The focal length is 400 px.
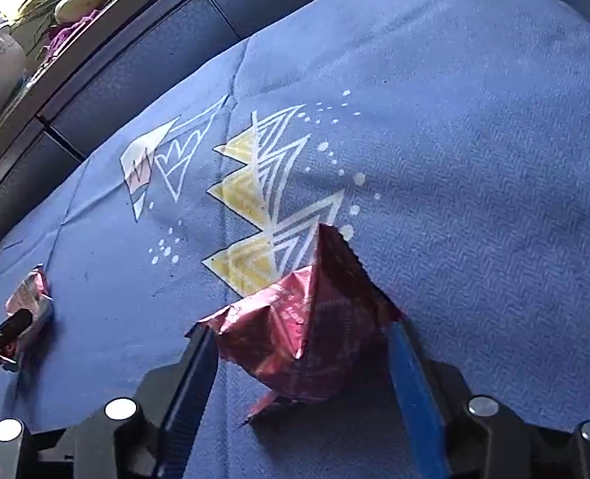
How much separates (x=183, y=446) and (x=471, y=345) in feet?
0.314

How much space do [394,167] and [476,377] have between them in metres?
0.098

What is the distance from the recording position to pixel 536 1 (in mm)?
178

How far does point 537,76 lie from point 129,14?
68.9 centimetres

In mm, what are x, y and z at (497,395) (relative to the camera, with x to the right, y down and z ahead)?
(65, 51, 109)

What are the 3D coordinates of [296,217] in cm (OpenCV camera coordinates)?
(0.1, -1.1, 19.7)

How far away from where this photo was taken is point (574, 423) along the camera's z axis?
0.089 m

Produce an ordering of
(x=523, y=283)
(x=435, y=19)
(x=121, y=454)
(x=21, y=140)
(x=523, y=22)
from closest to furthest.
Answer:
(x=121, y=454), (x=523, y=283), (x=523, y=22), (x=435, y=19), (x=21, y=140)

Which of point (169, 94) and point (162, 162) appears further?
point (169, 94)

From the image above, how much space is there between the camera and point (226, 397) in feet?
0.548

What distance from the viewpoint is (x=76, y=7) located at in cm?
76.7

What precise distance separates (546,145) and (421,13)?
15.3 centimetres

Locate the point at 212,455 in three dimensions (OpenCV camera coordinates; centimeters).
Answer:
(-3.6, 9.5, 15.5)

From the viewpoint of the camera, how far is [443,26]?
20.9cm

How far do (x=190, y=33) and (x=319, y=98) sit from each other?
22.05 inches

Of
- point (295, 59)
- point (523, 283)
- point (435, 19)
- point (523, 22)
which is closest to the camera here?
point (523, 283)

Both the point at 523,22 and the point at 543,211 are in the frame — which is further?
the point at 523,22

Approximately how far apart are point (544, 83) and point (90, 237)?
370mm

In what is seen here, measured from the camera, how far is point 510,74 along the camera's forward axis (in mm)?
164

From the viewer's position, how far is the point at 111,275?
28.0 cm

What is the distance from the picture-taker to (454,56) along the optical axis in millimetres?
192

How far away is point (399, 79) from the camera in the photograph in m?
0.205

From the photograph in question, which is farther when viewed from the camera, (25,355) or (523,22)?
(25,355)
